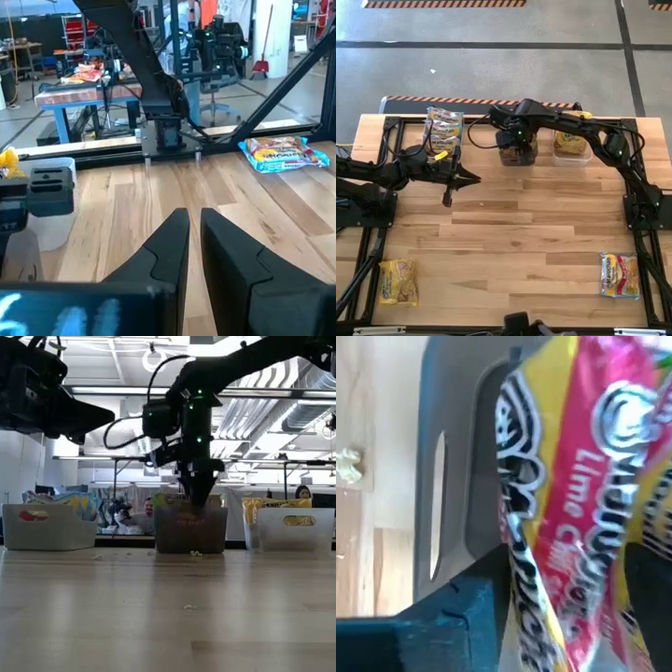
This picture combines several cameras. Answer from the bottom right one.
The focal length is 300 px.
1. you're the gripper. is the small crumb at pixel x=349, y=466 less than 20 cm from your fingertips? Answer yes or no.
Yes
